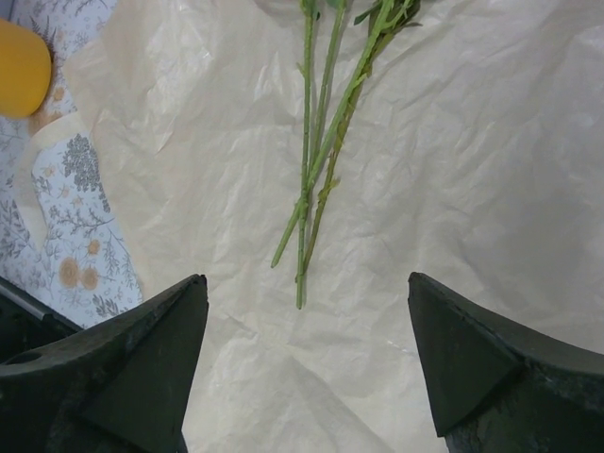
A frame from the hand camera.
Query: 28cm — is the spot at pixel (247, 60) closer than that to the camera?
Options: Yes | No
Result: No
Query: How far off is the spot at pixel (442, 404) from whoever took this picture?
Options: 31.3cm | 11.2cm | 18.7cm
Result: 11.2cm
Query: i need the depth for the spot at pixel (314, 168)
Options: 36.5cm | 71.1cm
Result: 36.5cm
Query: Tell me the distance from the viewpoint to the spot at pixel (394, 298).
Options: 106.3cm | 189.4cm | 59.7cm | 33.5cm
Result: 33.5cm
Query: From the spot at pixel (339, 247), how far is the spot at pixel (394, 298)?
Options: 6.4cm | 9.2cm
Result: 6.4cm
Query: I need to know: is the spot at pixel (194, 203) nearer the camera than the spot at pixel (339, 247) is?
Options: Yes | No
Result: No
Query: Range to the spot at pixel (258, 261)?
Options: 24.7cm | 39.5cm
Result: 39.5cm
